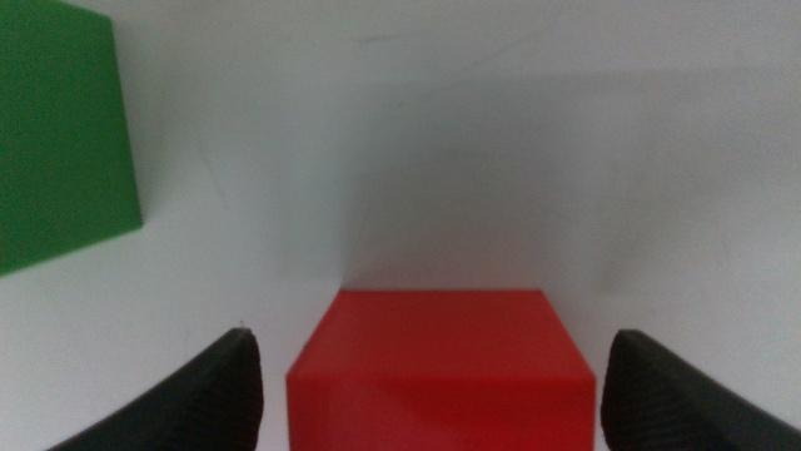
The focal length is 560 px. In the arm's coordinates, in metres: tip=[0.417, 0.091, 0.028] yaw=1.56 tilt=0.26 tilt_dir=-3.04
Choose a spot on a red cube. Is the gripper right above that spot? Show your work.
Red cube: pixel (432, 370)
Going straight down, the gripper lands at: (427, 381)
Error right in the image: about 0.001 m
Error up in the image: about 0.011 m
Image right, in the arm's axes = (cos(yaw), sin(yaw)) = (cos(1.56), sin(1.56)) = (0.011, 1.000)
Image up, in the arm's axes = (-sin(yaw), cos(yaw)) = (-1.000, 0.011)
Move = error right * image right + error up * image up = 0.001 * (0.011, 1.000) + 0.011 * (-1.000, 0.011) = (-0.011, 0.001) m
New position = tip + move = (0.417, 0.091) + (-0.011, 0.001) = (0.406, 0.092) m
Length of the move = sqrt((-0.011)^2 + 0.001^2) = 0.011 m
Lined up (within 0.02 m)? 0.011 < 0.02, so yes
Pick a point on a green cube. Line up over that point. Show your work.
Green cube: pixel (68, 183)
Going straight down, the gripper lands at: (427, 381)
Error right in the image: about -0.071 m
Error up in the image: about 0.041 m
Image right, in the arm's axes = (cos(yaw), sin(yaw)) = (cos(1.56), sin(1.56)) = (0.011, 1.000)
Image up, in the arm's axes = (-sin(yaw), cos(yaw)) = (-1.000, 0.011)
Move = error right * image right + error up * image up = -0.071 * (0.011, 1.000) + 0.041 * (-1.000, 0.011) = (-0.042, -0.071) m
New position = tip + move = (0.417, 0.091) + (-0.042, -0.071) = (0.375, 0.020) m
Length of the move = sqrt((-0.042)^2 + (-0.071)^2) = 0.082 m
Lined up before the move (within 0.02 m)? 0.082 >= 0.02, so no
